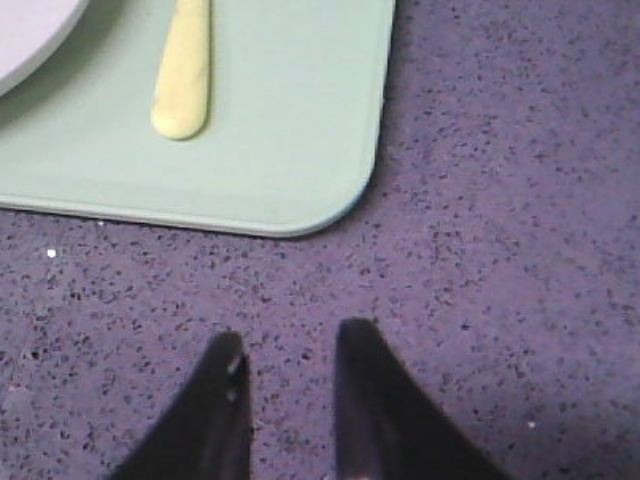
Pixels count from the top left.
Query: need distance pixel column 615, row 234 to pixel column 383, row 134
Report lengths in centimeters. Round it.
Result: 9 centimeters.
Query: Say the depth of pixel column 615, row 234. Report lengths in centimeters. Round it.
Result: 29 centimeters.
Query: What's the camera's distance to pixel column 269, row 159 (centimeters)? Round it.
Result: 31 centimeters.
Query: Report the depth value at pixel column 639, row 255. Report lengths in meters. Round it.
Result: 0.28 meters.
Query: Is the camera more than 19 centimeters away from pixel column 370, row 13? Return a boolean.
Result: True
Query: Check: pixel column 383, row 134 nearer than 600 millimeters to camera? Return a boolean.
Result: True
